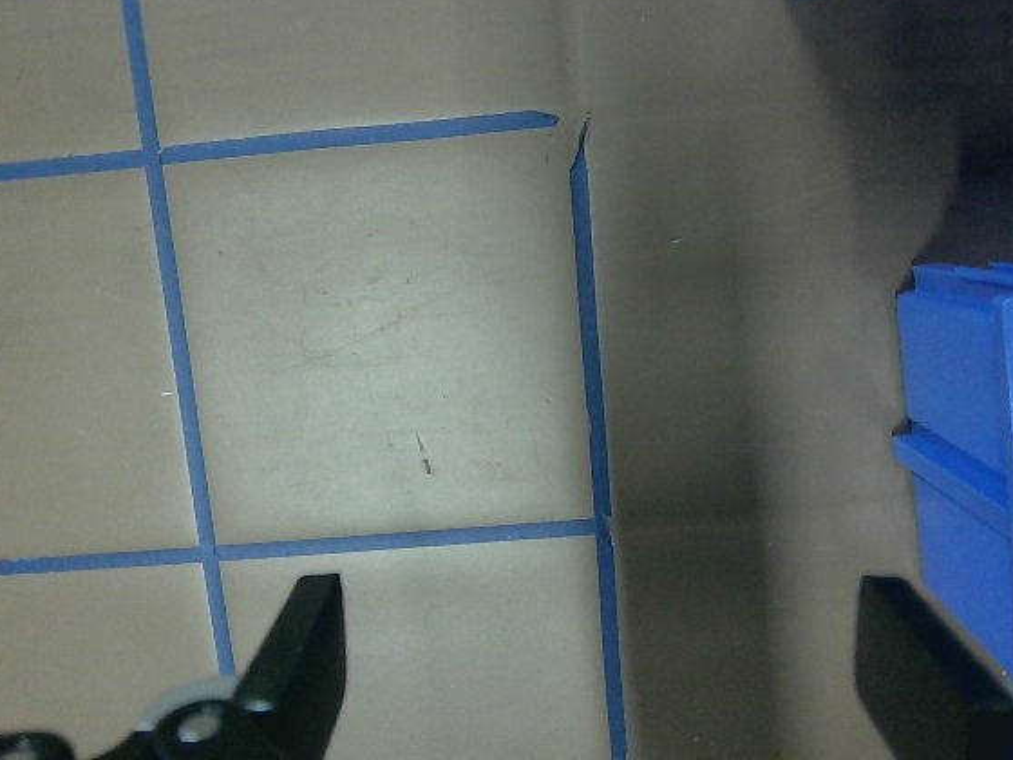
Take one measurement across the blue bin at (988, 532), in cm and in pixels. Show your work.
True size ≈ 18.4 cm
Edge pixels: (991, 270), (991, 650)
Apparent size = 650 − 270 = 380 px
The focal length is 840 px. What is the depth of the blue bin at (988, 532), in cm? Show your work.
Depth = focal length × true size / apparent size = 840 × 18.4 / 380 = 40.7 cm
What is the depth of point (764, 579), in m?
0.50
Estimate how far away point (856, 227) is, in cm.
46.9
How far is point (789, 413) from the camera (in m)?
0.48
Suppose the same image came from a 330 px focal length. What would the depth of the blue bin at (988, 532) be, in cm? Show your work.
Depth = focal length × true size / apparent size = 330 × 18.4 / 380 = 16.0 cm
